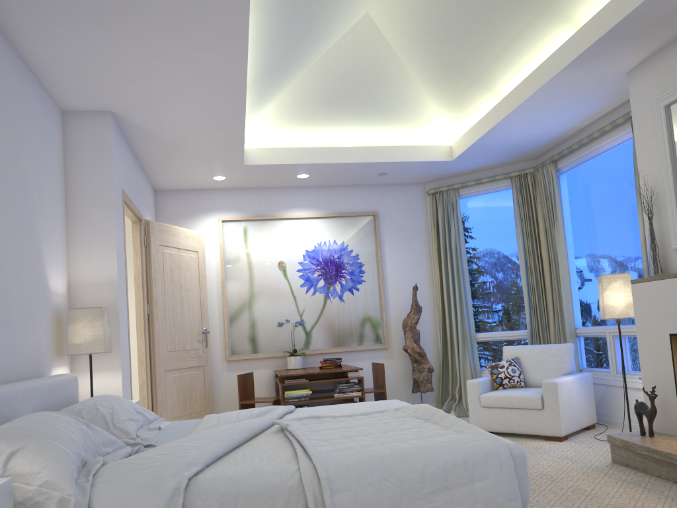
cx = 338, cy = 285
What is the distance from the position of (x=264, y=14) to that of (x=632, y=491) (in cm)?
338

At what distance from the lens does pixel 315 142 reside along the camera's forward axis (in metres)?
5.52

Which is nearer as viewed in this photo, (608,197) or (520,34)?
(520,34)

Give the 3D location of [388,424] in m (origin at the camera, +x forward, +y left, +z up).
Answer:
(2.36, -0.20, -0.56)

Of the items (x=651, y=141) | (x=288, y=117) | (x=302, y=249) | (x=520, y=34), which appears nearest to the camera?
(x=651, y=141)

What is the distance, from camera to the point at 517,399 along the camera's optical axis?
4.60 meters

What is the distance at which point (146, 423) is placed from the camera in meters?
3.06

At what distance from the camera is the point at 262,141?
17.8 feet

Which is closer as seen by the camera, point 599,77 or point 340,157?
point 599,77

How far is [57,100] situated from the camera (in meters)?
3.66

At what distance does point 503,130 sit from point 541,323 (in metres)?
1.95

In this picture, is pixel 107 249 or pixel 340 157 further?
pixel 340 157

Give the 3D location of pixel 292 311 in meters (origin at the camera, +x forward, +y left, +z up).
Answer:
(6.07, 0.48, -0.27)

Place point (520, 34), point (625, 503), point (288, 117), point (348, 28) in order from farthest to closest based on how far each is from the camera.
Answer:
point (288, 117)
point (348, 28)
point (520, 34)
point (625, 503)

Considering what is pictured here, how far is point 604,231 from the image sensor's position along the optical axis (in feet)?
16.2

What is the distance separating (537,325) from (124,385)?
12.6 ft

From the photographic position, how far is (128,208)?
14.8 feet

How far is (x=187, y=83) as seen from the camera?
3561 mm

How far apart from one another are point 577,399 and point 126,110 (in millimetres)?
3940

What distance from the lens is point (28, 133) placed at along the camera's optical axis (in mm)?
3137

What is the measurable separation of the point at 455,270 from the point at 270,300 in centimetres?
197

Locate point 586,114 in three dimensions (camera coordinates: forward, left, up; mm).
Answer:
(4623, -1960, 1347)

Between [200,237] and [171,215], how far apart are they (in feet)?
1.45
